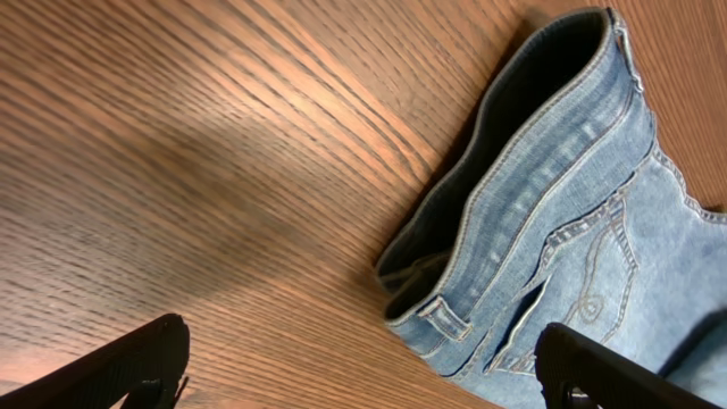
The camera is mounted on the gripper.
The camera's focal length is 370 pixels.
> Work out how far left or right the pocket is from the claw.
Right 17.9 centimeters.
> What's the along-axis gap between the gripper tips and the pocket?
Roughly 15.5 centimeters.
